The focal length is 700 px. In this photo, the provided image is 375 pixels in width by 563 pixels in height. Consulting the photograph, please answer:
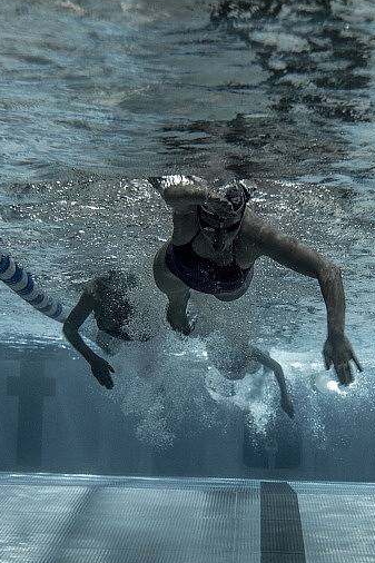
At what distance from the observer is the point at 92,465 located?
227ft

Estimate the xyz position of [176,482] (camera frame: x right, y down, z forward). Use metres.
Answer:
(-0.15, 2.66, 9.16)

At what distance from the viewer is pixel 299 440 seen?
88.4 ft

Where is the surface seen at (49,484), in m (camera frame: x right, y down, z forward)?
(-1.53, 2.25, 7.69)

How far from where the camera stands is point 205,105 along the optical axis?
5548mm

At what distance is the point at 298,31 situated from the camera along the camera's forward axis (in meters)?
4.43

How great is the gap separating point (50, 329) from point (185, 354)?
5.94 metres

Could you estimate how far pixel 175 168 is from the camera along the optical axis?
22.4 feet

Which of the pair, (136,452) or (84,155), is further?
(136,452)

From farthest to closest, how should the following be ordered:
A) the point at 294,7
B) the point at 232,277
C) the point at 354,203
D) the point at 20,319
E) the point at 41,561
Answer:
the point at 20,319, the point at 354,203, the point at 232,277, the point at 41,561, the point at 294,7

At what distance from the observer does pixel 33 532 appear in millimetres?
5597

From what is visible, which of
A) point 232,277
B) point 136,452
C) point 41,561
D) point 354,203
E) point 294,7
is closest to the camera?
point 294,7

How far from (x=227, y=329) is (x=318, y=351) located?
9600mm

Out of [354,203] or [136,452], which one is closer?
[354,203]

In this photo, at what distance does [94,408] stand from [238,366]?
5106 cm

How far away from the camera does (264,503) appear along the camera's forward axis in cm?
629

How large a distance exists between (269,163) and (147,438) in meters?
65.4

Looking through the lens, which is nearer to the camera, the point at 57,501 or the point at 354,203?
the point at 57,501

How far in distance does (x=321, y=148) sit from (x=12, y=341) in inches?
809

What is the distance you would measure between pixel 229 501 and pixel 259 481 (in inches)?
98.2

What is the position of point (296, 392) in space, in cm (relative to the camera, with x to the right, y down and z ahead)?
(690, 701, 4390)

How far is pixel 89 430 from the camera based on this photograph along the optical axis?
69.6 m

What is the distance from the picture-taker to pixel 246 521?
5.73 m
